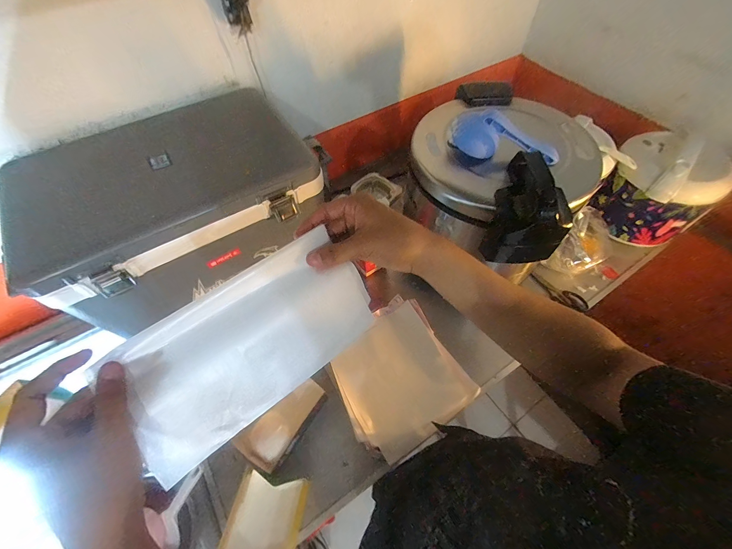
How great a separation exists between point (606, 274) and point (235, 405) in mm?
962

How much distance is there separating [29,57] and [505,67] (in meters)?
1.219

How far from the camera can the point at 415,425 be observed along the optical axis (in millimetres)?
657

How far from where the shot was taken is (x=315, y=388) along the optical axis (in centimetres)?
68.6

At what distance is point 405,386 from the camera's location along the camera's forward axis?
0.713 m

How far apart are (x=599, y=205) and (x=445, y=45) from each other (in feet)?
2.288

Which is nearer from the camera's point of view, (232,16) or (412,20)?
(232,16)

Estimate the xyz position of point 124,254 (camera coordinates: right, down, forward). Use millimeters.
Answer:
(-378, -31, 488)

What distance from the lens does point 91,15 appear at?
0.527 m

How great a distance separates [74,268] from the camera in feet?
1.502

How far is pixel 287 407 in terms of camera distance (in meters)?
0.662

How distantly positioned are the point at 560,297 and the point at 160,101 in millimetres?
1042

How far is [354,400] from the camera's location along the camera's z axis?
0.689m

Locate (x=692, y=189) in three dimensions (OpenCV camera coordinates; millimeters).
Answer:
(766, -200, 737)

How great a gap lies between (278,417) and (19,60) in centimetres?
76.4

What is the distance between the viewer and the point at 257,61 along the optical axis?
2.300ft

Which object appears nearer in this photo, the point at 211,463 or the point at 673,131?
the point at 211,463

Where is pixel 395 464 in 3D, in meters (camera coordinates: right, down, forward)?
(0.058, 0.375, 0.618)

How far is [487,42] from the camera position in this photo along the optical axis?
1.016 meters

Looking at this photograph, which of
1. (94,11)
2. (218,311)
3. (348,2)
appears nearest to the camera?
(218,311)

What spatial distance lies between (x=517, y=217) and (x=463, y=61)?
2.720ft

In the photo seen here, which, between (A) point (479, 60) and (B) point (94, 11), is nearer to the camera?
(B) point (94, 11)

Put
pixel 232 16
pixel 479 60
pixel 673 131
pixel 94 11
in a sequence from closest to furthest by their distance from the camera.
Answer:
pixel 94 11, pixel 232 16, pixel 673 131, pixel 479 60
